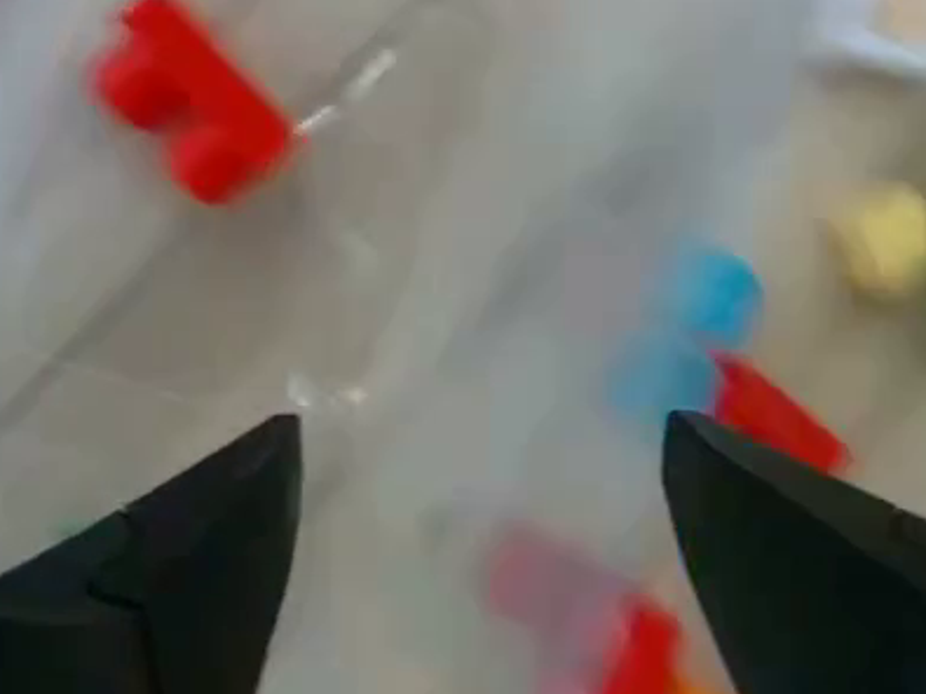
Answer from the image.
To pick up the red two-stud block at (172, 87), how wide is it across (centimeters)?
For the red two-stud block at (172, 87), the width is 3.3 cm.
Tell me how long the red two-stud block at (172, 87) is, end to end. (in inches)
Physically, the red two-stud block at (172, 87) is about 2.3 in in length.
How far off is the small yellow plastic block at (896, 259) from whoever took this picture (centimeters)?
The depth of the small yellow plastic block at (896, 259) is 31.5 cm.
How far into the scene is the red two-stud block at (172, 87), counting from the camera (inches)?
The red two-stud block at (172, 87) is at a depth of 9.1 in.
